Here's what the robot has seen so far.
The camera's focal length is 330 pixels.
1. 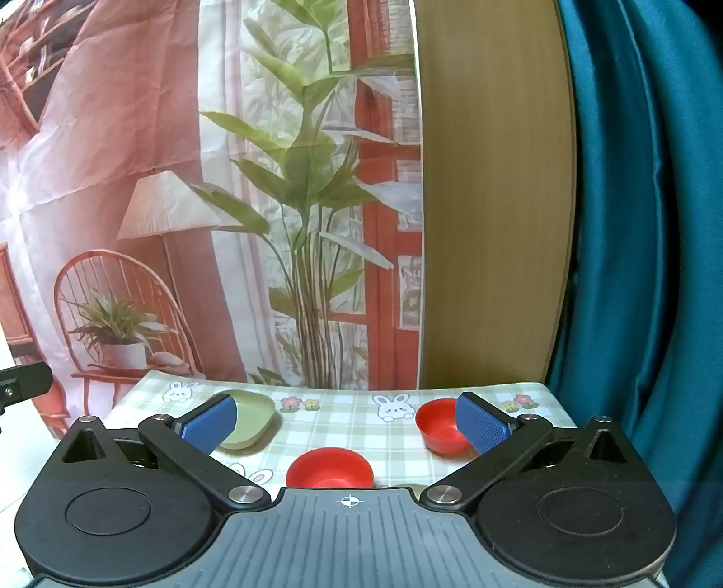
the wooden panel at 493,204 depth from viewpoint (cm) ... 56
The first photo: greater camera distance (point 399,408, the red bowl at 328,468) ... point 399,408
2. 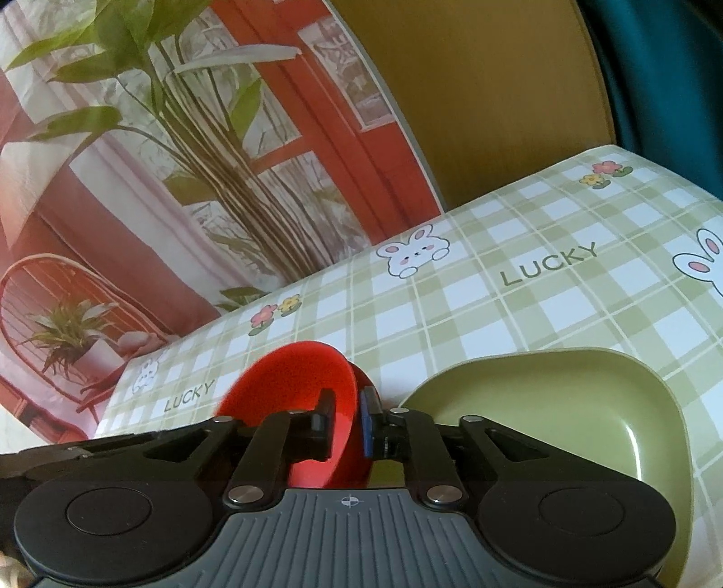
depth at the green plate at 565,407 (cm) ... 16
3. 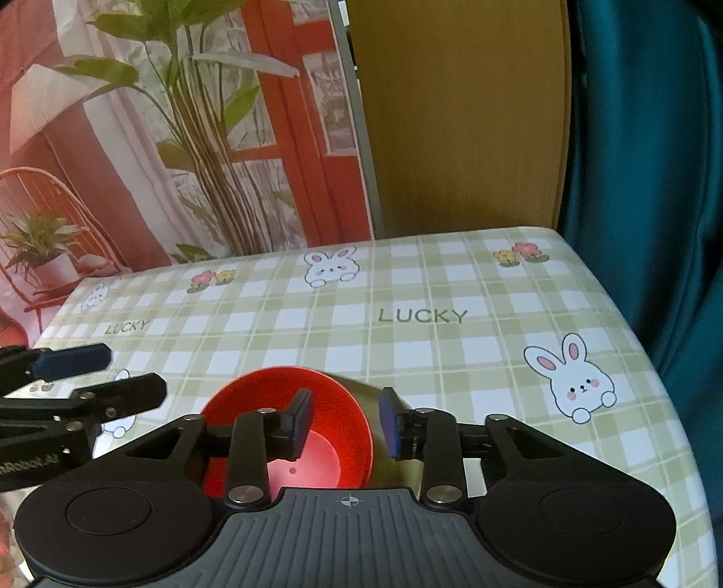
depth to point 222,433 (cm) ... 9
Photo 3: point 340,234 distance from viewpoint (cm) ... 52
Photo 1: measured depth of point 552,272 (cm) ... 58
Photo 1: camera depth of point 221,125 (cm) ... 50
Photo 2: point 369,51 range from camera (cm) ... 30
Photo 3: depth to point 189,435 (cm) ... 8
